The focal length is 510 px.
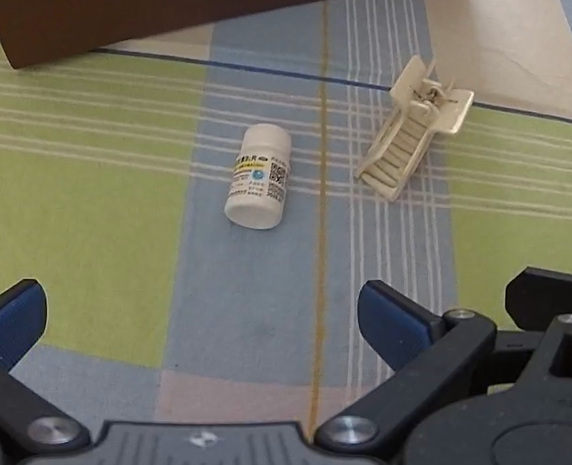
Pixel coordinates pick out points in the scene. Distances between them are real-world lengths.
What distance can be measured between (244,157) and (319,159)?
0.169 feet

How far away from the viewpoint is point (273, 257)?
0.25 m

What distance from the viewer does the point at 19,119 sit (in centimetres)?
25.0

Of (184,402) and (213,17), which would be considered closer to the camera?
(184,402)

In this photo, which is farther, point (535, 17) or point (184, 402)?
point (535, 17)

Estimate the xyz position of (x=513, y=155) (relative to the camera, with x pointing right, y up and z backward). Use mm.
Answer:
(150, 45, -304)

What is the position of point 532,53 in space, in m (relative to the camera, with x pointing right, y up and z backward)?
(0.196, 0.128, -0.340)

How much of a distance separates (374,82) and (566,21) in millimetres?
221

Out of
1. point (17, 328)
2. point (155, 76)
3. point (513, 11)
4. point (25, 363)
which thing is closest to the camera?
point (17, 328)

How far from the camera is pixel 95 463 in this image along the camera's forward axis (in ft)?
0.18

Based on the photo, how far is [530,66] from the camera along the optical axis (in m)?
0.34

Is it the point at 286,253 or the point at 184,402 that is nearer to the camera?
the point at 184,402

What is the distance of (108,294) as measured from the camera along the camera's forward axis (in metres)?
0.23

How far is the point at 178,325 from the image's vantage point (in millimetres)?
231

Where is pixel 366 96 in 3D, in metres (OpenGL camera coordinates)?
(0.051, 0.081, -0.298)

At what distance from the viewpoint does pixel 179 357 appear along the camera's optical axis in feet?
0.74

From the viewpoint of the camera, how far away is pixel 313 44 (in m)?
0.30

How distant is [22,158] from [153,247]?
8.9cm

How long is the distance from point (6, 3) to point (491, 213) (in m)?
0.29

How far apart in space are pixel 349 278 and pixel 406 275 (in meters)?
0.03

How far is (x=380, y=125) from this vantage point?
29.3 centimetres

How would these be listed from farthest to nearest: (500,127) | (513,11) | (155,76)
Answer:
(513,11)
(500,127)
(155,76)

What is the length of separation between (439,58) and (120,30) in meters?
0.21
